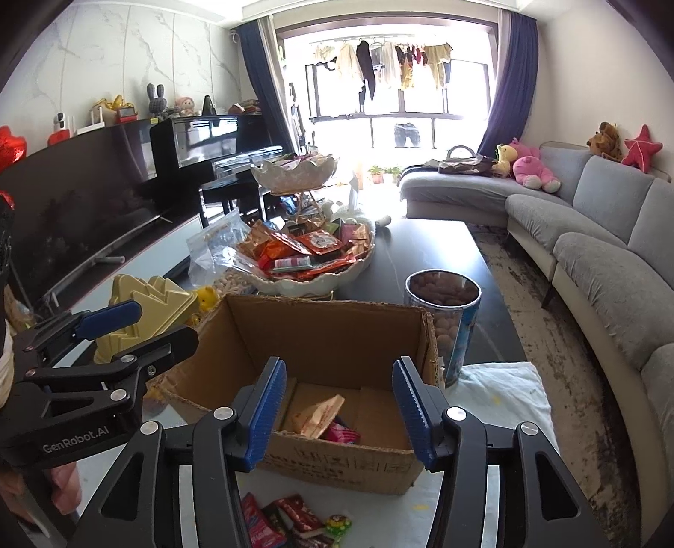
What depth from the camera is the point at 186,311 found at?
1.203ft

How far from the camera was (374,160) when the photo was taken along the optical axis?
12.266 feet

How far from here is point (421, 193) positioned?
1660 mm

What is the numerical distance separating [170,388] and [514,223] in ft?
5.813

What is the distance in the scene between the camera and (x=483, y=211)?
1544 millimetres

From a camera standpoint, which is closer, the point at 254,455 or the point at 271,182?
the point at 254,455

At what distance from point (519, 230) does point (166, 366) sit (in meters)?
1.687

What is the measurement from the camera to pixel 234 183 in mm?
1955

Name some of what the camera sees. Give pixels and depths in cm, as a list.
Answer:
- carton [335,335]: 28.1 cm

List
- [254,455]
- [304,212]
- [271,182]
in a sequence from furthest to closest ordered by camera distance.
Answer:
[304,212] → [271,182] → [254,455]

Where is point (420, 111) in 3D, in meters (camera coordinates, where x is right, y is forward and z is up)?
(1.210, 3.210, 2.410)

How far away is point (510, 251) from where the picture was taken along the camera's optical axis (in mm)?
1509

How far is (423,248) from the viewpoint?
2.328 feet

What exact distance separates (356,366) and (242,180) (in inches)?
80.16

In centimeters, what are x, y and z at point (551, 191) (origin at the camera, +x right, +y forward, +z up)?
(160.3, 142.2, 65.3)

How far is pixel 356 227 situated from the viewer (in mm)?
547

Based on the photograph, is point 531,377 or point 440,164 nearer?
point 531,377

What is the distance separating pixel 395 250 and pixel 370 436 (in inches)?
20.63
